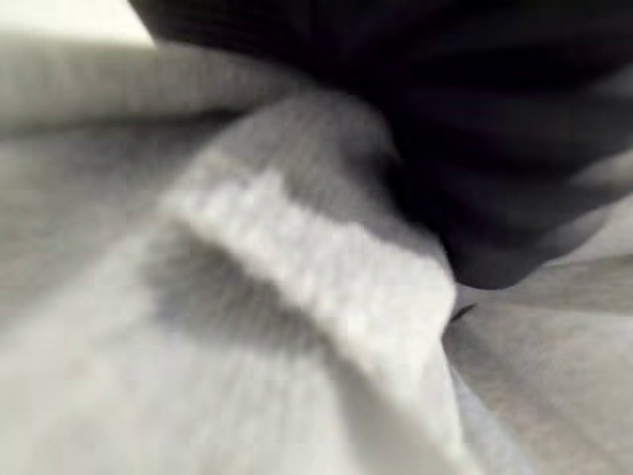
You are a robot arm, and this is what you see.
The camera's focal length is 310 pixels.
The distance from the camera to the spot at [387, 348] is 6.7 cm.
The distance from the camera to the spot at [271, 380] is 6.2 cm.
The distance from the camera to the spot at [275, 208] is 6.9 cm.
